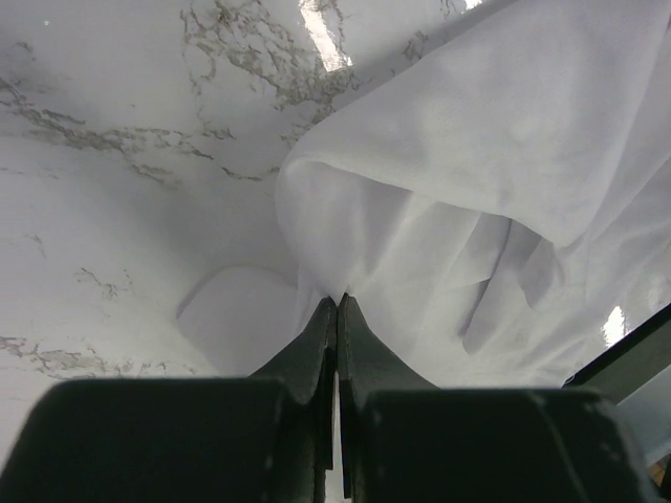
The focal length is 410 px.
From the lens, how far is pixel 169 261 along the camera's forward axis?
17.6 cm

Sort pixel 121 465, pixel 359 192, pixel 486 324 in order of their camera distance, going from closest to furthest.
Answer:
pixel 121 465 → pixel 359 192 → pixel 486 324

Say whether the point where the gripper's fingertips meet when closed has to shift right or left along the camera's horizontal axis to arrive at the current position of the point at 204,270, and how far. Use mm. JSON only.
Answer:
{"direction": "left", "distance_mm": 60}

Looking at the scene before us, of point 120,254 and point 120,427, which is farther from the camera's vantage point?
point 120,254

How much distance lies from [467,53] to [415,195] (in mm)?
63

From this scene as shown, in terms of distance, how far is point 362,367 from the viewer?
86 mm

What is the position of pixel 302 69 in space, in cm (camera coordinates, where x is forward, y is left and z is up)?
(15.7, 1.5, 7.0)

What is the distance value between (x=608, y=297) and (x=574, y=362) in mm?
78

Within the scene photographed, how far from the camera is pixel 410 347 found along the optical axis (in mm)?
277

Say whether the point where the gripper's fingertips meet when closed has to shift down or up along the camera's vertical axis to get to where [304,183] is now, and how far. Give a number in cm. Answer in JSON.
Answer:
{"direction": "up", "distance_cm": 4.8}

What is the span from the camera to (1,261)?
149 millimetres

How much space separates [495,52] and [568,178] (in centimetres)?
8.3

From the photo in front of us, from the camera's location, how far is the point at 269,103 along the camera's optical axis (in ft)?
0.521

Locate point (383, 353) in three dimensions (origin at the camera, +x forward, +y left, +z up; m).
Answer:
(0.094, -0.009, -0.023)

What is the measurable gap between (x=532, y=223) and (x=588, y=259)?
132 millimetres

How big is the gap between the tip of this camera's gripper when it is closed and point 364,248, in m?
0.042

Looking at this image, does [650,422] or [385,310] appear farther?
[650,422]

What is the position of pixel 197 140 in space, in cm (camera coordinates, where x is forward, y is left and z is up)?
(15.5, 5.5, 4.2)

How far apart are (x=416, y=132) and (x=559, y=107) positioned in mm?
80

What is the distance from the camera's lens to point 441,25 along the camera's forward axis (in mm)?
170

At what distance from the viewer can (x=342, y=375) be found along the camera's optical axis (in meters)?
0.084

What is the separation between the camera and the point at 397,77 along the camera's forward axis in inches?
6.68

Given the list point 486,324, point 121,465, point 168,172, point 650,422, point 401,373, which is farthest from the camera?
point 650,422

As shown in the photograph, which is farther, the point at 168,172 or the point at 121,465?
the point at 168,172

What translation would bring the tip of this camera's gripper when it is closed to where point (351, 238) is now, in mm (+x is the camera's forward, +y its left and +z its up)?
(31, -6, 25)

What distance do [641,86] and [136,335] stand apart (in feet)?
0.900

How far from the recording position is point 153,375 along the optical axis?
0.672ft
